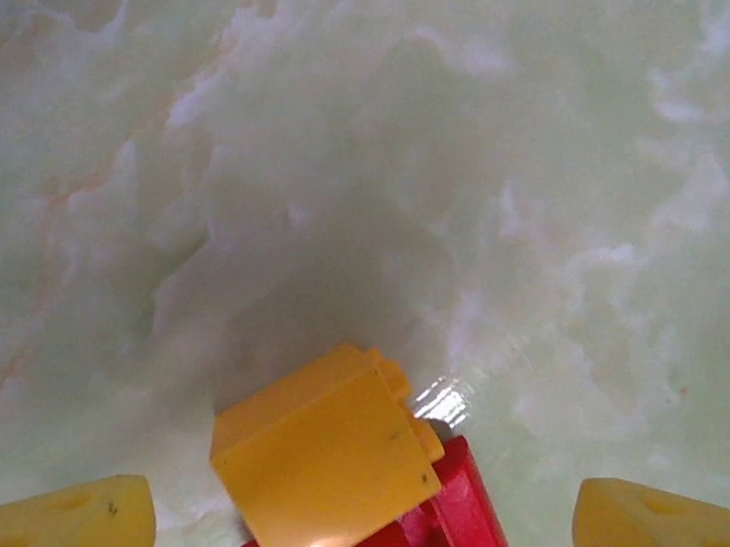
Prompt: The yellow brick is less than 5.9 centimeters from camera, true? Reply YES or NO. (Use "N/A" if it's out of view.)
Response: NO

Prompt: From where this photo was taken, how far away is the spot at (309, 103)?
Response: approximately 13.9 centimeters

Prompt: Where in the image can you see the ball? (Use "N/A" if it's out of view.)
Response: N/A

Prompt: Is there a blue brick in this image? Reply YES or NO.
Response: NO

